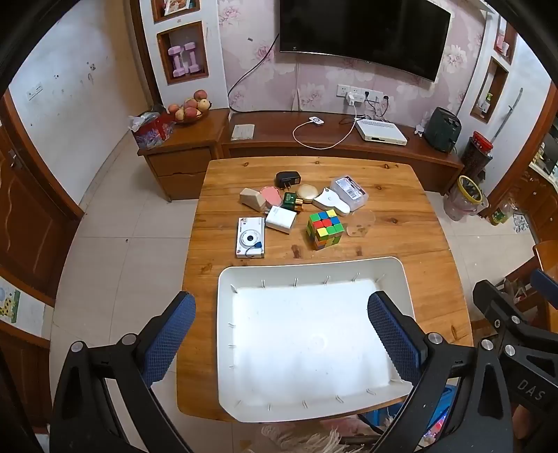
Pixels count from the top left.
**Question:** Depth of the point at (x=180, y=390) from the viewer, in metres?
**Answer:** 0.277 m.

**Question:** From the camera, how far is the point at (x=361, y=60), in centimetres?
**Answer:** 93.2 cm.

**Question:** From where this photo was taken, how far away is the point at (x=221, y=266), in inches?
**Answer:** 16.2 in.

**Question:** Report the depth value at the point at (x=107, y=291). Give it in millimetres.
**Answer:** 968 mm.

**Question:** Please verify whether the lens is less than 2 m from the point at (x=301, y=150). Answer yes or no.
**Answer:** Yes.

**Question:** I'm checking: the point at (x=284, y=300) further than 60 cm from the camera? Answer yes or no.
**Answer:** No.

